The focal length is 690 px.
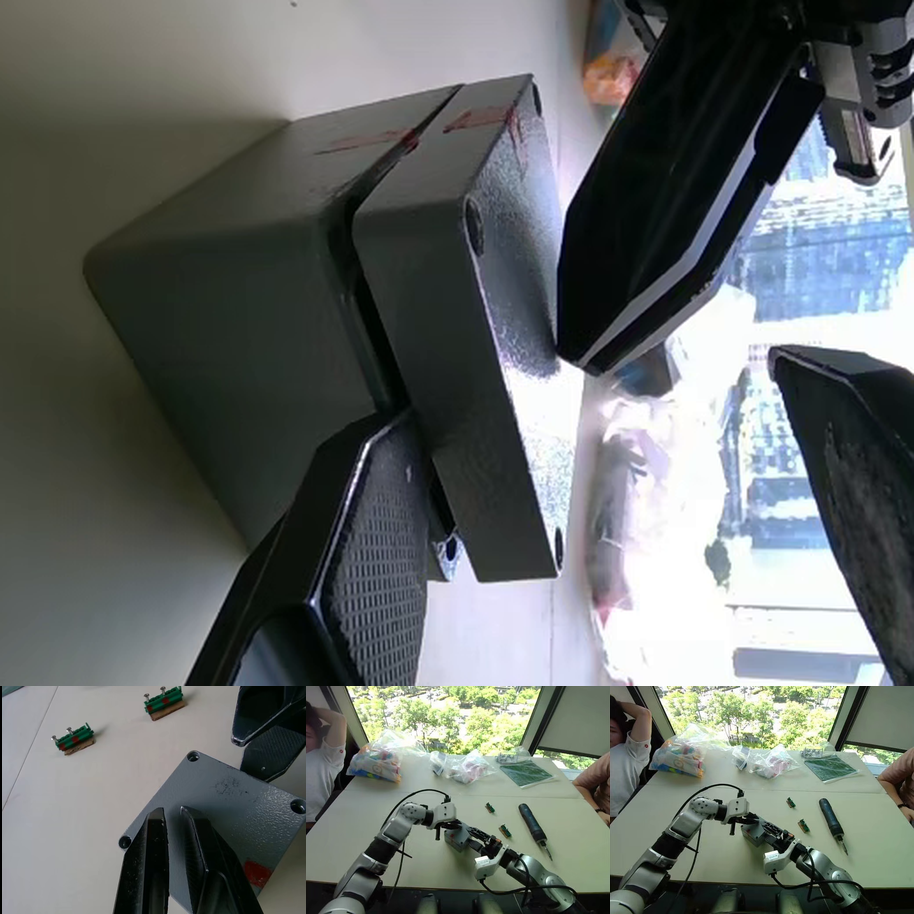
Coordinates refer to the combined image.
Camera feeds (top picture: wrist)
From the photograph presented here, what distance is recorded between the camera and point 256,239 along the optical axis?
0.288 feet

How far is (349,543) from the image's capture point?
68 mm

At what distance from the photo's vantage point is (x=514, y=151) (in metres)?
0.119

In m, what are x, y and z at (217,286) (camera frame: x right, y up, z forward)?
(-0.031, 0.007, 0.091)

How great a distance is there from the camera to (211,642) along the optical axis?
62mm

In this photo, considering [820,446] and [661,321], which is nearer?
[820,446]

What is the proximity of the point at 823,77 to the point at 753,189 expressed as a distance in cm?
2.4

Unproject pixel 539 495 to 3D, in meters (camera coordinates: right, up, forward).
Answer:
(0.013, -0.024, 0.107)

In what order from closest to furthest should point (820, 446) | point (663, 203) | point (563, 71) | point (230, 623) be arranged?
point (230, 623)
point (820, 446)
point (663, 203)
point (563, 71)

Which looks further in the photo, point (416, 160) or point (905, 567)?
point (416, 160)

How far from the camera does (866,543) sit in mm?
74

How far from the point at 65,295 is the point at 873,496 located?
0.102 meters

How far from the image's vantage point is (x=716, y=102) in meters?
0.115

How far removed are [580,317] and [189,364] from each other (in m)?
0.063

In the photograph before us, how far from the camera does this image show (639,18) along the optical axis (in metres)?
0.141

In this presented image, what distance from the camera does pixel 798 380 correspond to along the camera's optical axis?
91 millimetres

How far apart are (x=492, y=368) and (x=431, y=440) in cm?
1.6

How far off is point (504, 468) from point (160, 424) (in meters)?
0.053

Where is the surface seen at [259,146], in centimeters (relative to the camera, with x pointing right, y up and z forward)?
(-3.8, 3.7, 13.4)

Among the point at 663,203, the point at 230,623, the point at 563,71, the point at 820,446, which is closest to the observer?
the point at 230,623

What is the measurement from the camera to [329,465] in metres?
0.077

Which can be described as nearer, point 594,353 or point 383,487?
point 383,487

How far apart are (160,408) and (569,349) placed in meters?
0.067
